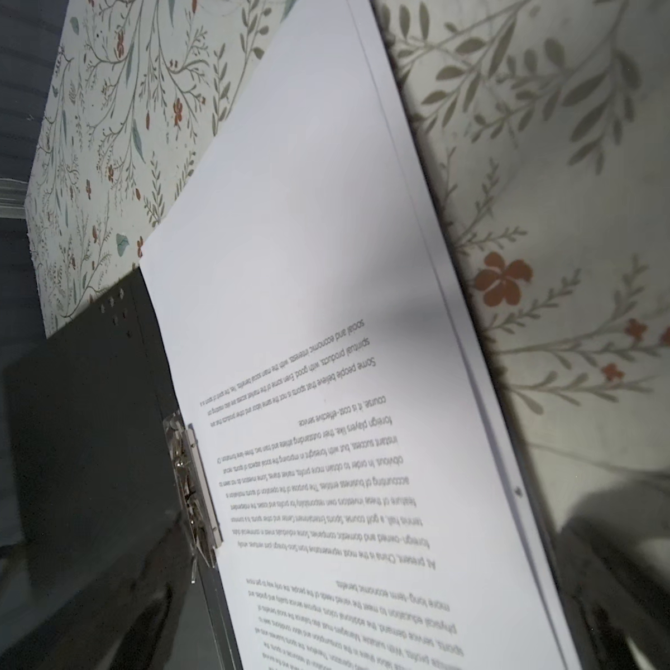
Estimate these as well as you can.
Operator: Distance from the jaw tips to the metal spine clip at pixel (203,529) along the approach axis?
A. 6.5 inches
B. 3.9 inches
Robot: B
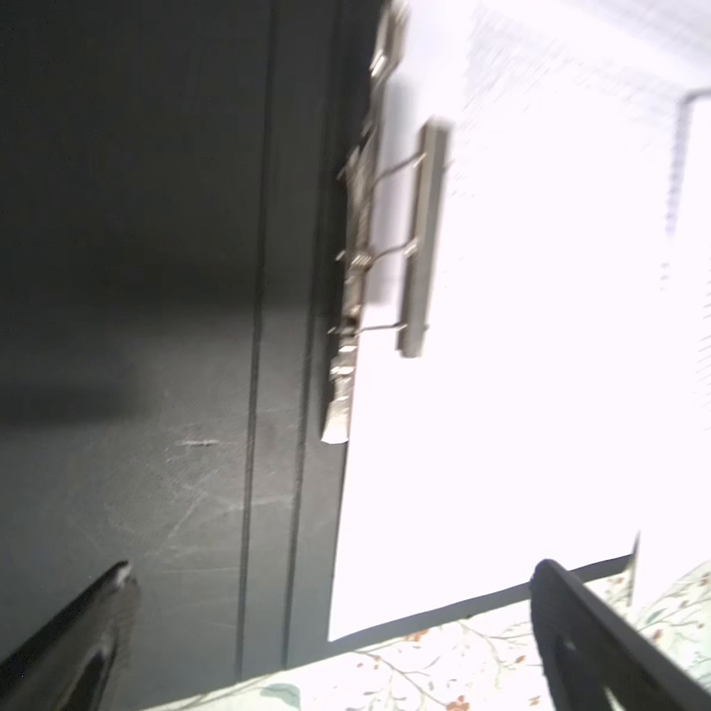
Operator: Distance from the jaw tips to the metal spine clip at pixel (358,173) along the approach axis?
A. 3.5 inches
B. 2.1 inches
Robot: A
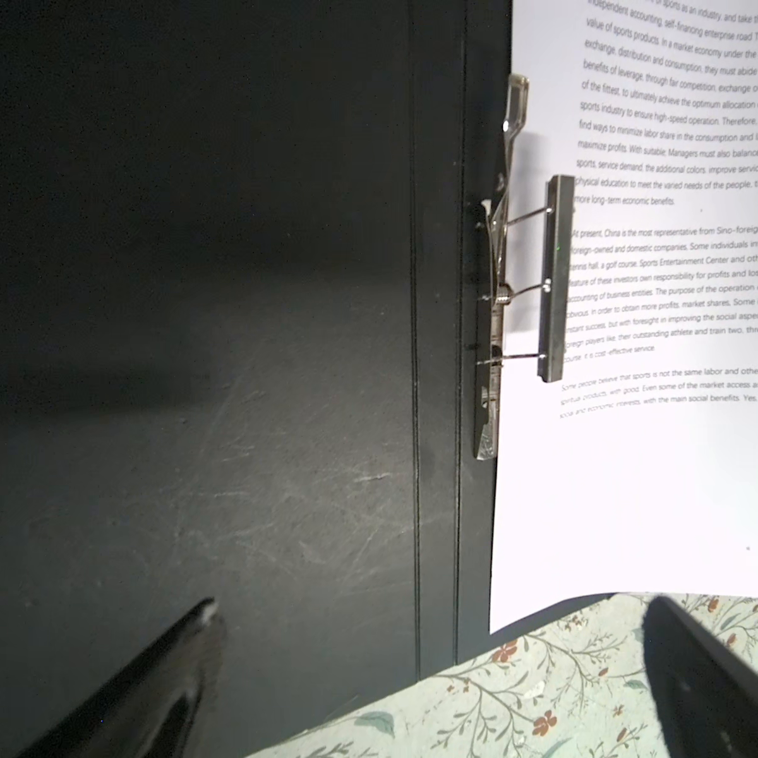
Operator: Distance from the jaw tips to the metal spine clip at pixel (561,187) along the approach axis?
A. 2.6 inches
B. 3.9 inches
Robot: B
